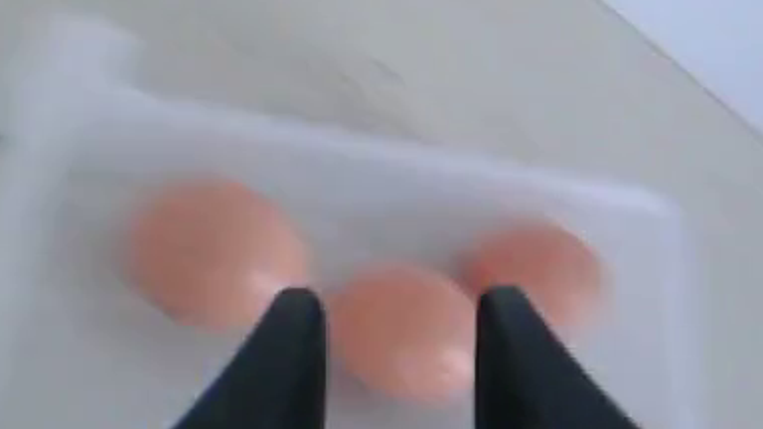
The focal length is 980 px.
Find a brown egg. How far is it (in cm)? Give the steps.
Location: (211, 253)
Edge pixels: (150, 298), (275, 207)
Size in pixels = sqrt((275 - 150)^2 + (298 - 207)^2) = 155 px
Actual size: about 4.4 cm
Distance from the camera = focal length * actual size / size in pixels = 980 * 4.4 / 155 = 27.8 cm
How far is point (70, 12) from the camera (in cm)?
32.3
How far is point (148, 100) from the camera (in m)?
0.326
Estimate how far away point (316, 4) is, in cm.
38.2
